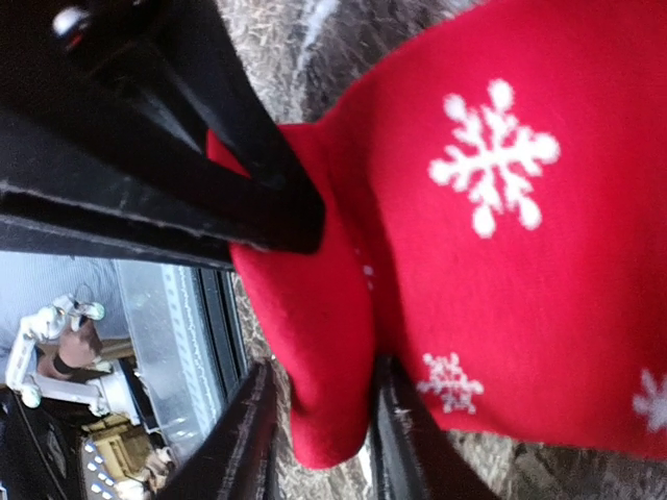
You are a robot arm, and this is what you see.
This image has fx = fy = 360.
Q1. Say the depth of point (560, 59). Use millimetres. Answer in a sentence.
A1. The z-distance from the camera to point (560, 59) is 42 millimetres.

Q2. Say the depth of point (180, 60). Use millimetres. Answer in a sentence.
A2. The z-distance from the camera to point (180, 60) is 60 millimetres.

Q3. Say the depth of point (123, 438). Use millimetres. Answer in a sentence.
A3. The z-distance from the camera to point (123, 438) is 3295 millimetres.

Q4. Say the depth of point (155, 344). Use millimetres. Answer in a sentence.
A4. The z-distance from the camera to point (155, 344) is 352 millimetres.

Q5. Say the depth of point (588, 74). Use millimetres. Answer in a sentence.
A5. The z-distance from the camera to point (588, 74) is 39 millimetres.

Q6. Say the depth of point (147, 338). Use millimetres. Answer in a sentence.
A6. The z-distance from the camera to point (147, 338) is 397 millimetres.

